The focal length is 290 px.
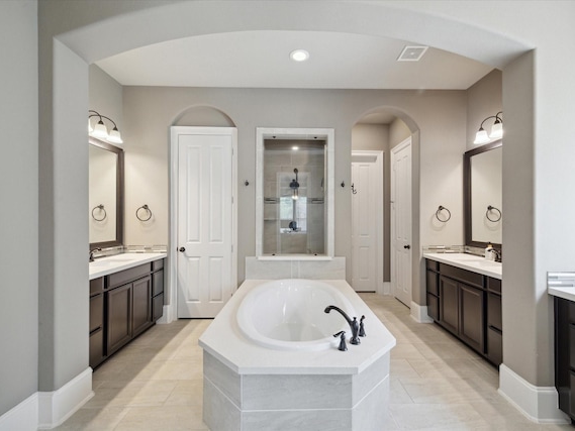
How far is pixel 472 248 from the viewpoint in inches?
130

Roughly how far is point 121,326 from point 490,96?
4351 millimetres

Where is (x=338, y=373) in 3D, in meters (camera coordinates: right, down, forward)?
(0.25, 0.77, 1.39)

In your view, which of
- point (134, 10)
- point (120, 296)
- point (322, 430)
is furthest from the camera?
point (120, 296)

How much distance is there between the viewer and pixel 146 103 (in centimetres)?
349

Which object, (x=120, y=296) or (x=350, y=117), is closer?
(x=120, y=296)

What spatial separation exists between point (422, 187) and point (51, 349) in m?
3.68

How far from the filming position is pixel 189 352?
8.82ft

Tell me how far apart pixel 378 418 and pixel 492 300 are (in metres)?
1.46

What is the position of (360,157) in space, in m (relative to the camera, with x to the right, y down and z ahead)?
(1.21, -0.95, 4.75)

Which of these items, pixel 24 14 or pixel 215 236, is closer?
pixel 24 14

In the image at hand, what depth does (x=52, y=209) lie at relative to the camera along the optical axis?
1.81 m

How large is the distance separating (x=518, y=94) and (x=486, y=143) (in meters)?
1.36

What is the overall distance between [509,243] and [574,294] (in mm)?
440

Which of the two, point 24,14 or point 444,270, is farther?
point 444,270

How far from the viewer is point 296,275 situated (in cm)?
336

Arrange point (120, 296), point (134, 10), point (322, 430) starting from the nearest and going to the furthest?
point (322, 430), point (134, 10), point (120, 296)

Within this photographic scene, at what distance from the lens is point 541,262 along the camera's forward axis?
1.75m

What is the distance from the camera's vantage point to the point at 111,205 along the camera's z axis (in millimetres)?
3320

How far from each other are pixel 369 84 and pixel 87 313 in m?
3.43

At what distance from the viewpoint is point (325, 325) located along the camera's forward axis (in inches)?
101

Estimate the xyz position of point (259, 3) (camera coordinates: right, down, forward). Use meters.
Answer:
(-0.16, -1.24, 1.70)

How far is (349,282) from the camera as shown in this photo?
3476 millimetres
